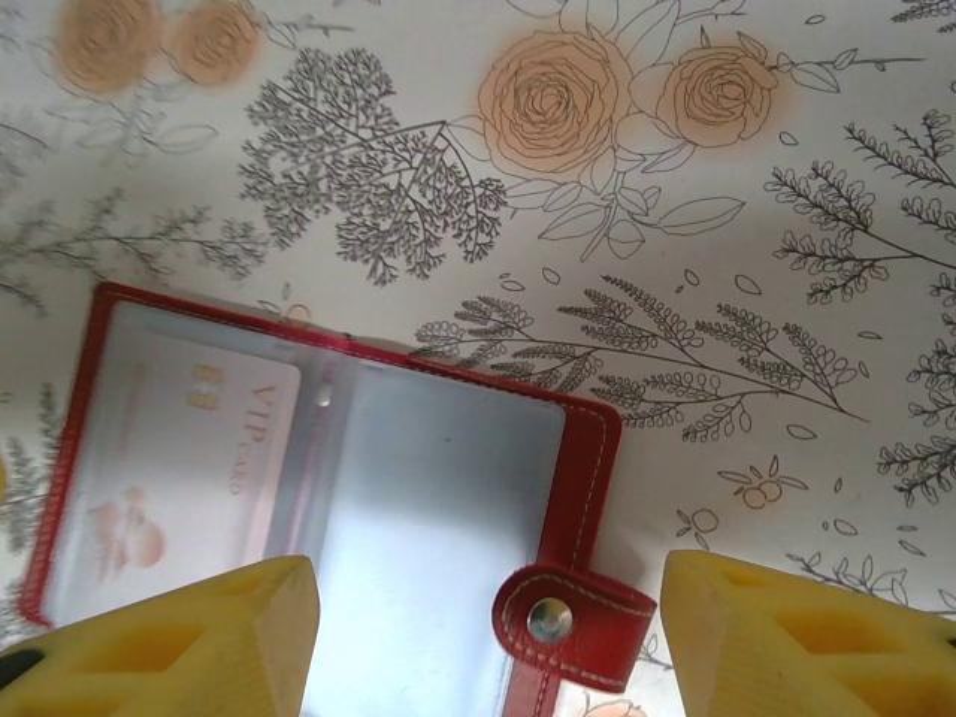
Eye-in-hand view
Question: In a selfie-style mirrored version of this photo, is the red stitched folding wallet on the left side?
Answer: no

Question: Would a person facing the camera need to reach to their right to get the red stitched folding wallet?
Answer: yes

